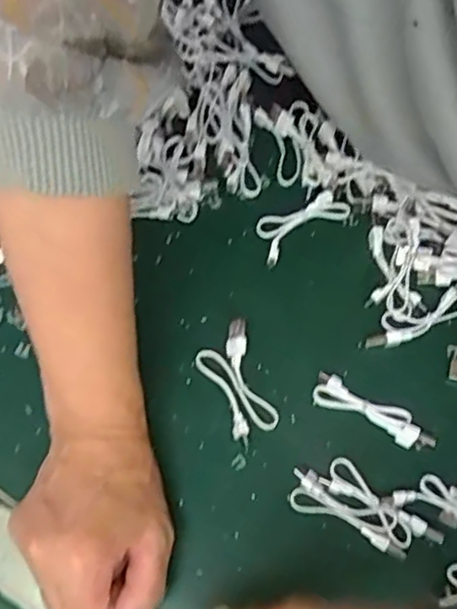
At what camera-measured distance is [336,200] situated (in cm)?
42.0

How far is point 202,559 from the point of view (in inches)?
13.67

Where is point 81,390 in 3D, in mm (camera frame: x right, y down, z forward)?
(-74, 45, 316)

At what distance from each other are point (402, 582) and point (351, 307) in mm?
174

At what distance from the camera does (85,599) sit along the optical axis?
0.992 feet

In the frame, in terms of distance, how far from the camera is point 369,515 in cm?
34.4

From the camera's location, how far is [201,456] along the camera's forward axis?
36.9 cm

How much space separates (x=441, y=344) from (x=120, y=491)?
21.9cm

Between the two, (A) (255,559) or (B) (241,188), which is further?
(B) (241,188)

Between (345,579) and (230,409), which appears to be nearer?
(345,579)

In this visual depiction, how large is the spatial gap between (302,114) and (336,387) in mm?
202

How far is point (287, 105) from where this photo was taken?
0.453 m

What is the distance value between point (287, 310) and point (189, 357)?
0.231 ft

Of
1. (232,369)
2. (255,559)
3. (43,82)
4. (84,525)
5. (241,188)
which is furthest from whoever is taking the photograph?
(241,188)

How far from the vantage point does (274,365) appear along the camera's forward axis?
38.8 centimetres

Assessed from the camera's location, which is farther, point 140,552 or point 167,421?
point 167,421

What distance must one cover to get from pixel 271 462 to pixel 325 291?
0.119 metres

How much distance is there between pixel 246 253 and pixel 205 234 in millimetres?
31

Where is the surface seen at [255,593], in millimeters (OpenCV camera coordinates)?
(16, 170, 340)

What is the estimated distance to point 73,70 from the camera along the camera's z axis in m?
0.254

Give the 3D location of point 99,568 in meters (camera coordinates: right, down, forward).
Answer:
(-0.065, 0.133, 0.300)

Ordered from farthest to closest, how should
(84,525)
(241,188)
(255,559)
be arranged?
(241,188) > (255,559) > (84,525)

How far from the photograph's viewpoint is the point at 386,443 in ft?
1.194
